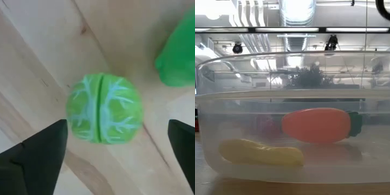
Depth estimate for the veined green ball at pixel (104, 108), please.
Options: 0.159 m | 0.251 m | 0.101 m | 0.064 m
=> 0.101 m
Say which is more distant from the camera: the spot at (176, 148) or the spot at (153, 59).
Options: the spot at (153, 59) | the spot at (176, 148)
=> the spot at (153, 59)
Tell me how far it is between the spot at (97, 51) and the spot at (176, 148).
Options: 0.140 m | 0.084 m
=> 0.084 m
